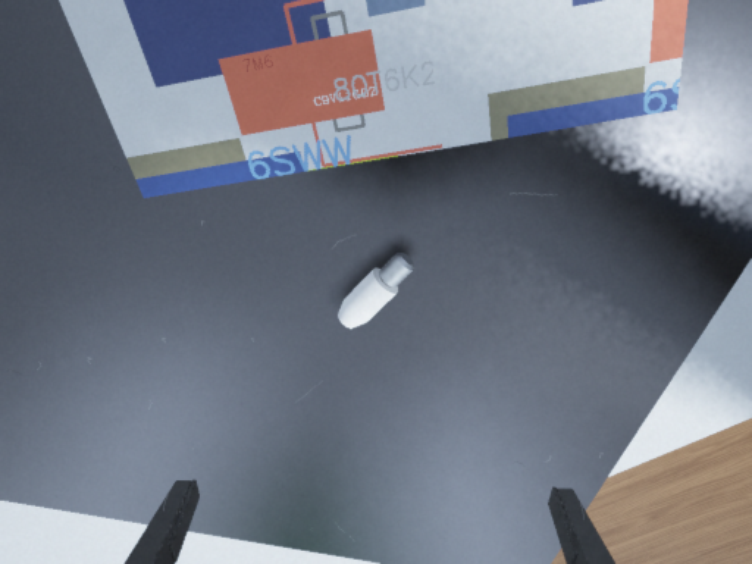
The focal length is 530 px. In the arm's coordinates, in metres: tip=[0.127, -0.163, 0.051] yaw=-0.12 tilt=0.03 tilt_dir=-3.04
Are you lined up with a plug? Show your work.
Plug: pixel (375, 291)
Spot straight below the gripper: (385, 284)
Offset right in the image ≈ -0.004 m
Offset up in the image ≈ -0.001 m
Image right, in the arm's axes = (cos(yaw), sin(yaw)) = (cos(-0.12), sin(-0.12)) = (0.993, -0.120)
Image up, in the arm's axes = (-sin(yaw), cos(yaw)) = (0.120, 0.993)
Move = offset right × image right + offset up × image up = -0.004 × (0.993, -0.120) + (-0.001) × (0.120, 0.993) = (-0.004, -0.001) m
Target = tip + move = (0.127, -0.163) + (-0.004, -0.001) = (0.123, -0.164) m
Length of the move = √((-0.004)² + (-0.001)²) = 0.004 m
Lined up (within 0.02 m)? 0.004 < 0.02, so yes
